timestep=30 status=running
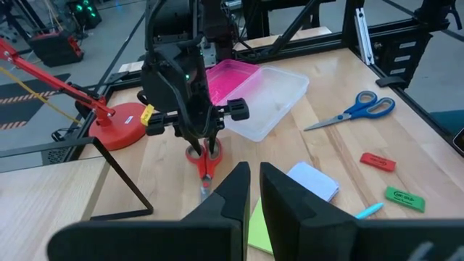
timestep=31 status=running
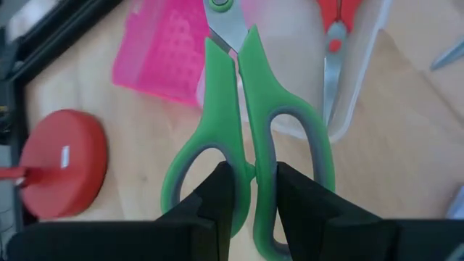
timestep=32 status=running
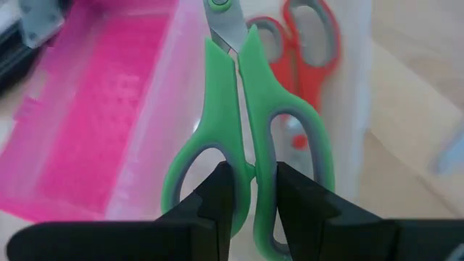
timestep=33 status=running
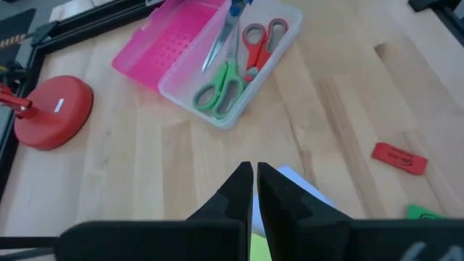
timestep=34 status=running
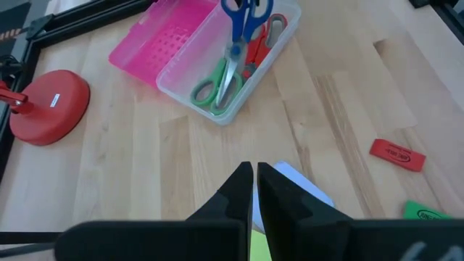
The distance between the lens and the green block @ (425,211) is 22.6 cm.
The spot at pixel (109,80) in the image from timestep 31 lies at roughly 32.9 cm from the camera.
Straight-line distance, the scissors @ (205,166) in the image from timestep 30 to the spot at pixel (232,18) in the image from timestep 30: 41.6 cm.
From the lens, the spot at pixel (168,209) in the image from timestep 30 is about 39.2 cm away.
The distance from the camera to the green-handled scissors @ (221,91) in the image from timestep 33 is 34.6 cm.
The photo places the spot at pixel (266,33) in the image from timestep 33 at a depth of 37.2 cm.
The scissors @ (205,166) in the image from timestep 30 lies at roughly 43.0 cm from the camera.
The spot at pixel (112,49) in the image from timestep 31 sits 33.9 cm from the camera.
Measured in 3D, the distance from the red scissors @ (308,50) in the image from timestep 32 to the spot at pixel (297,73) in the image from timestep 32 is 1.9 cm.
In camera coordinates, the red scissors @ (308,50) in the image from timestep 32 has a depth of 15.8 cm.
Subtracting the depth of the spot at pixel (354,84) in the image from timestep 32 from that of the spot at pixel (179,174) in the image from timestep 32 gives -5.1 cm.
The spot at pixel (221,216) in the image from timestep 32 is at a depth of 6.9 cm.
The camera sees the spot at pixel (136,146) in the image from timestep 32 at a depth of 17.3 cm.
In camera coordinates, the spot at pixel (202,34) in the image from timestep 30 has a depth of 31.4 cm.
